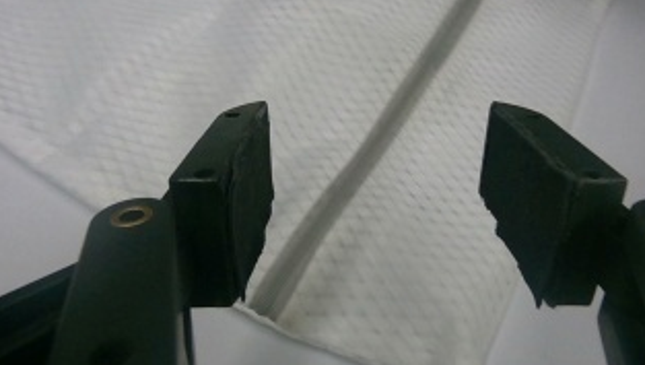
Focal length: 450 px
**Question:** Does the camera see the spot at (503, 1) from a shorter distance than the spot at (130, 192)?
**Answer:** No

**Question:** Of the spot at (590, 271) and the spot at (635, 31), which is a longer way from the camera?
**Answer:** spot at (635, 31)

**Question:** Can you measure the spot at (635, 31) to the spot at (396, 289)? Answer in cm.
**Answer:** 24

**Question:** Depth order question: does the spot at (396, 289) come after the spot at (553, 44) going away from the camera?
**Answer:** No

